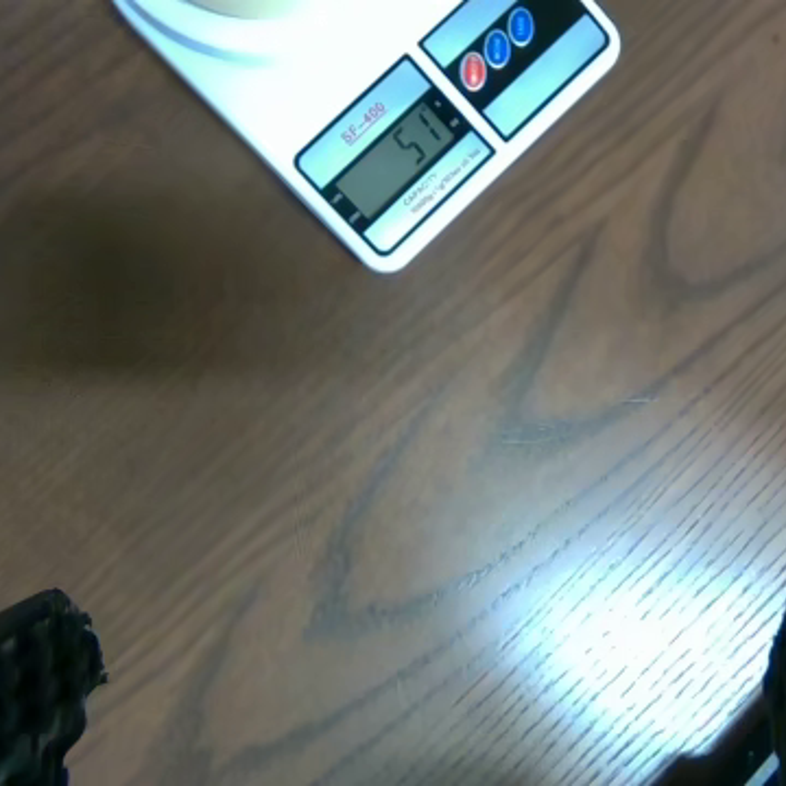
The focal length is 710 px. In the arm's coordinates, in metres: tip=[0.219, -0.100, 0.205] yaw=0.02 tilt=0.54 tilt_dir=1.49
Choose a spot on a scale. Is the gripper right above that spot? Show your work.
Scale: at (391, 97)
Where the gripper would land: (406, 511)
Offset right in the image ≈ -0.009 m
Offset up in the image ≈ 0.173 m
Image right, in the arm's axes = (cos(yaw), sin(yaw)) = (cos(0.02), sin(0.02)) = (1.000, 0.020)
Image up, in the arm's axes = (-sin(yaw), cos(yaw)) = (-0.020, 1.000)
Move = offset right · image right + offset up · image up = -0.009 · (1.000, 0.020) + 0.173 · (-0.020, 1.000) = (-0.012, 0.173) m
New position = tip + move = (0.219, -0.100) + (-0.012, 0.173) = (0.207, 0.073) m
Distance to move = √((-0.012)² + 0.173²) = 0.173 m
Lined up (within 0.02 m)? 0.173 ≥ 0.02, so no
